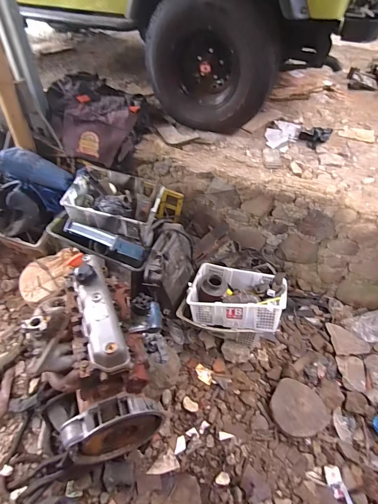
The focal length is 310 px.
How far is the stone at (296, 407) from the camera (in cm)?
147.7
